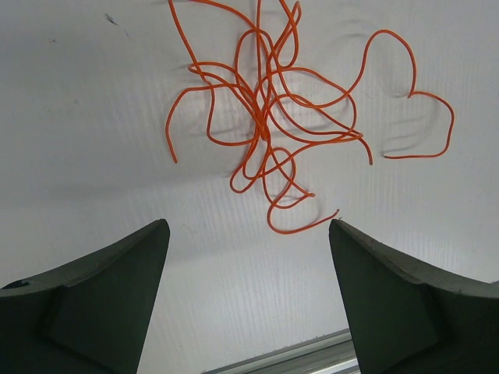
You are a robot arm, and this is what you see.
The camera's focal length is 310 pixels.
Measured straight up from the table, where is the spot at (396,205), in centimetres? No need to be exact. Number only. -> 0
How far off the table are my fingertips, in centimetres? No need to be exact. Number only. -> 7
